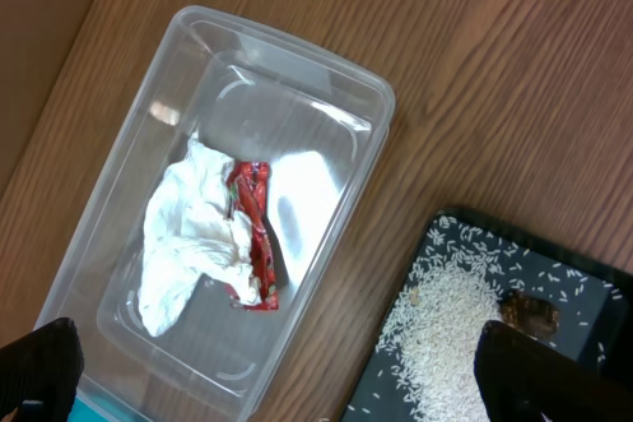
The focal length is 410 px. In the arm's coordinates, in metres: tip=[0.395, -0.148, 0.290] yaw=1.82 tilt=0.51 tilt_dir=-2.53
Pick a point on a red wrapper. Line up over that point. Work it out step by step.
Red wrapper: pixel (247, 181)
Where the gripper would land: (339, 242)
Error right in the picture ≈ -0.085 m
Error up in the picture ≈ 0.056 m
Picture right, in the arm's axes = (cos(yaw), sin(yaw)) = (cos(1.82), sin(1.82)) = (-0.247, 0.969)
Picture up, in the arm's axes = (-sin(yaw), cos(yaw)) = (-0.969, -0.247)
Move = error right × picture right + error up × picture up = -0.085 × (-0.247, 0.969) + 0.056 × (-0.969, -0.247) = (-0.033, -0.096) m
Goal = tip + move = (0.395, -0.148) + (-0.033, -0.096) = (0.362, -0.244) m
Length of the move = √((-0.033)² + (-0.096)²) = 0.102 m
Lined up to begin with (within 0.02 m)? 0.102 ≥ 0.02, so no
